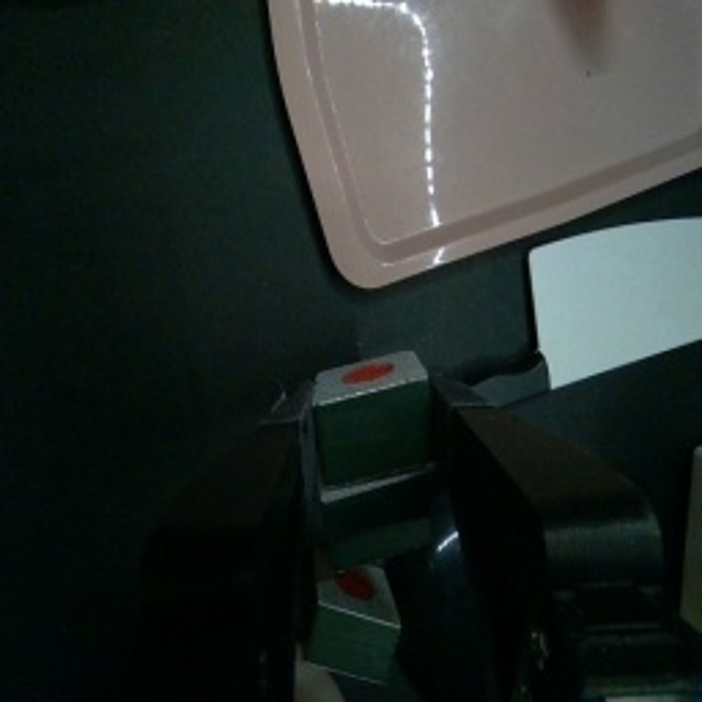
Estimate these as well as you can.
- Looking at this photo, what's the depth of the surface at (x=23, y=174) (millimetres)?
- 138 millimeters from the camera.
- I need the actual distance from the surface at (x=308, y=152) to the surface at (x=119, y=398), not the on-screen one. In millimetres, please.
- I get 91 millimeters.
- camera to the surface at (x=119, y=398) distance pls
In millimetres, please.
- About 148 millimeters from the camera.
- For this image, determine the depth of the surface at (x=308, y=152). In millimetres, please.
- About 147 millimeters.
